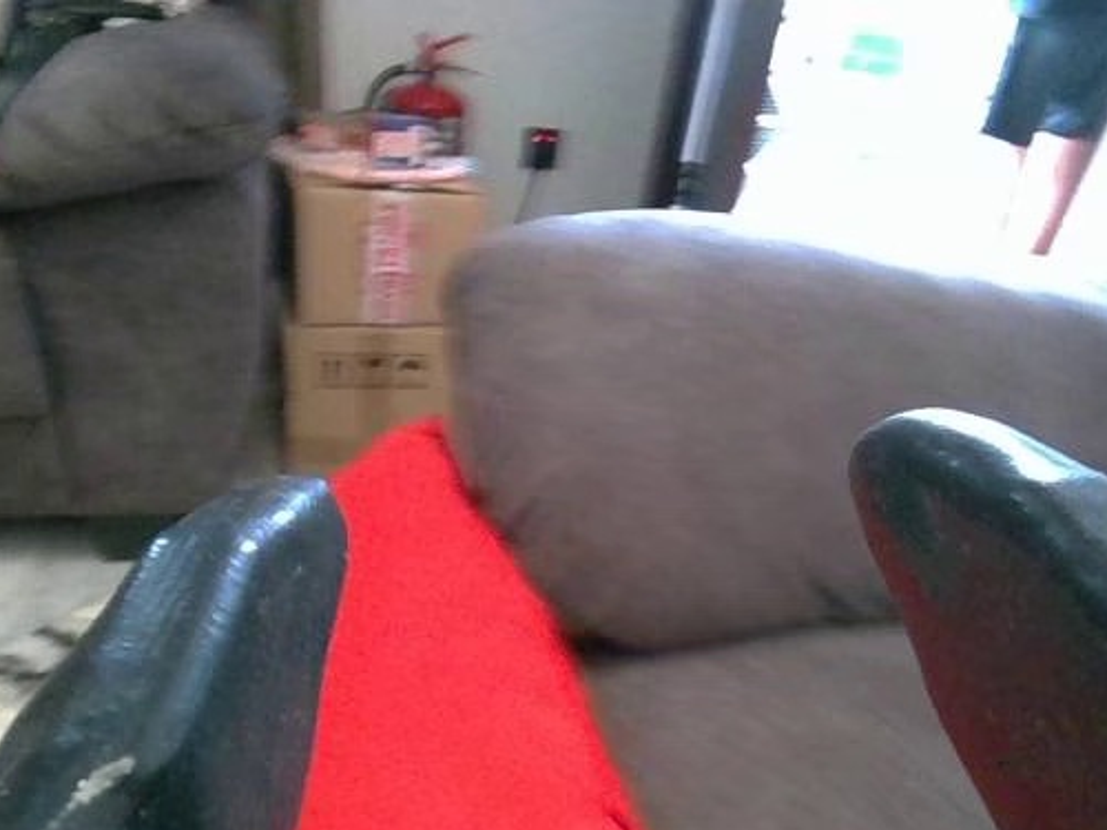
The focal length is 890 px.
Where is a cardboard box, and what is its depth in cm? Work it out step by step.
Position in the image: (377, 253)
Edge pixels: (388, 189), (388, 324)
Size in the image = 324 - 189 = 135 px
Real size: about 16.7 cm
Distance from the camera = focal length * real size / size in the image = 890 * 16.7 / 135 = 110.1 cm
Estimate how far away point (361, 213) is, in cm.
107.9
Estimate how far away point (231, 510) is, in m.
0.08
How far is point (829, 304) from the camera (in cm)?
45.8
